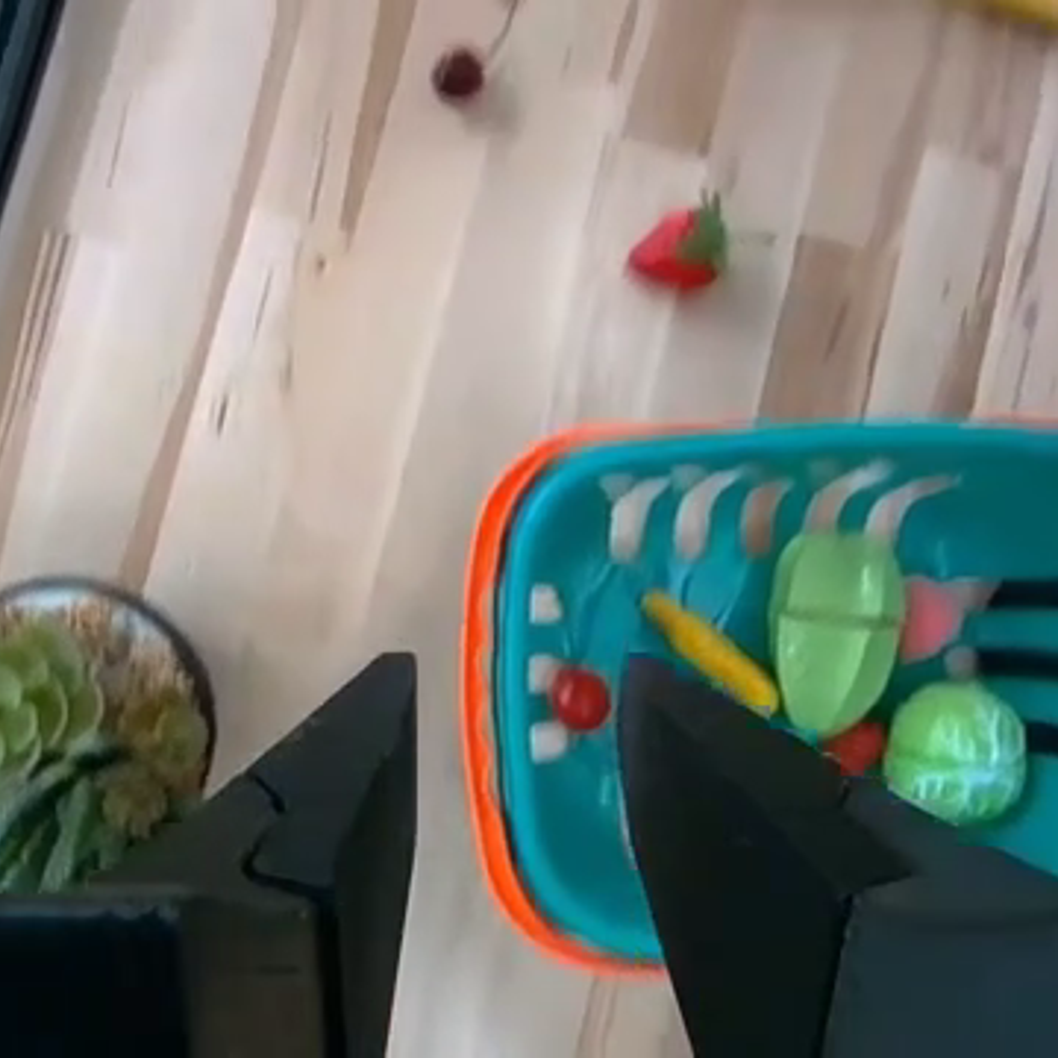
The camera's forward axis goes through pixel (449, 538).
[request] Where is the potted succulent located with respect to the camera? Answer as x, y, z in cm, with axes x right, y down, z forward.
[reply] (-12.7, 5.0, 30.1)
[request] Identify the cherry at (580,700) and give its position relative to the camera as x, y, z in cm, using the axes x right, y down, z forward.
[reply] (5.1, 6.2, 36.3)
